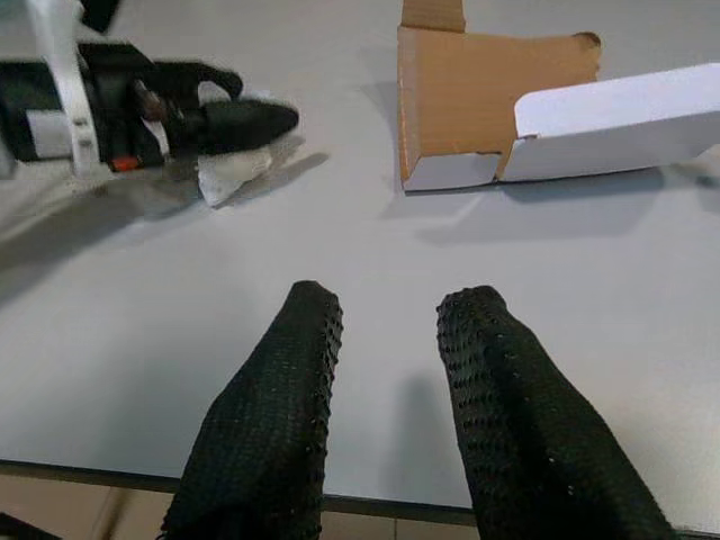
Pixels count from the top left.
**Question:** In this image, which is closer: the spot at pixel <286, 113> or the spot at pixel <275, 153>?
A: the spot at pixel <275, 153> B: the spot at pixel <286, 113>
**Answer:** B

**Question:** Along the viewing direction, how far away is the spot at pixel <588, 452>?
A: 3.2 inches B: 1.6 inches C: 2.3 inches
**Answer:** C

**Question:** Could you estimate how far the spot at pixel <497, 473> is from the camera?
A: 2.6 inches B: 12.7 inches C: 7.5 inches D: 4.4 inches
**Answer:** A

